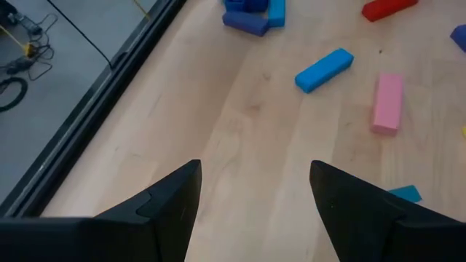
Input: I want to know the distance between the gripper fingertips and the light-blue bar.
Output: 22.8 cm.
